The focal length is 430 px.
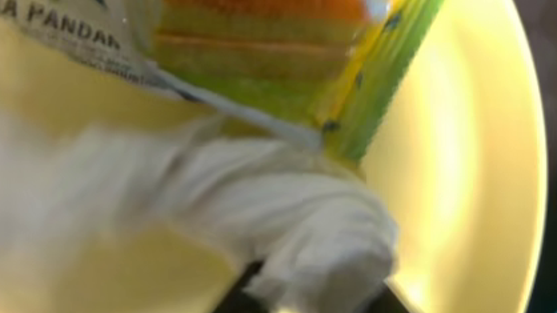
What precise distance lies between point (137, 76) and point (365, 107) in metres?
0.05

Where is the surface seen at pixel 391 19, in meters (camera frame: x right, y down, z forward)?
(0.025, -0.030, 0.092)

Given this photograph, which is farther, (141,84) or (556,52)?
(556,52)

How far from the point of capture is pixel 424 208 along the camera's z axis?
0.369 feet

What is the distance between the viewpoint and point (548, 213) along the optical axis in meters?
0.12

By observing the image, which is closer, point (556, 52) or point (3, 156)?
point (3, 156)

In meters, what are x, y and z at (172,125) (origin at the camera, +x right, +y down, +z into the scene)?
(-0.024, -0.007, 0.099)

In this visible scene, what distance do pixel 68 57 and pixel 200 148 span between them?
3.4 cm

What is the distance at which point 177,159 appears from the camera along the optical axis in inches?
3.81

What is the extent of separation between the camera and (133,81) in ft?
0.29

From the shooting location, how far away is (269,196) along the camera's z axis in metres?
0.09

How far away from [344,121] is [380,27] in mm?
22

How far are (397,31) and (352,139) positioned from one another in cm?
2.6

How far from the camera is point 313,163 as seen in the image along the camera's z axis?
9.6 cm

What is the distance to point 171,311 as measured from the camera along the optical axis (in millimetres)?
106

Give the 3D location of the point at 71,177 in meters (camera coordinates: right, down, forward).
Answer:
(-0.044, 0.004, 0.096)

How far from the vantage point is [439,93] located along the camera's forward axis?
0.11 m

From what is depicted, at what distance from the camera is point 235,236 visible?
94mm

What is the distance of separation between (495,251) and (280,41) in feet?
0.24

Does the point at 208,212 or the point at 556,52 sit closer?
the point at 208,212
